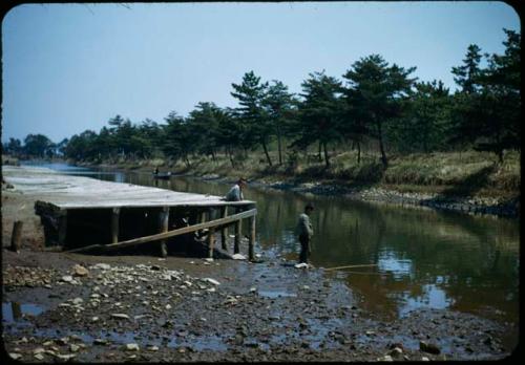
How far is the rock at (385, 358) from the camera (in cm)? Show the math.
Edges: (377, 358), (393, 358)
Physical size: about 28.0 cm
Apparent size = 393 - 377 = 16 px
Focal length: about 460 px
Depth = focal length * physical size / apparent size = 460 * 28.0 / 16 = 805.0 cm
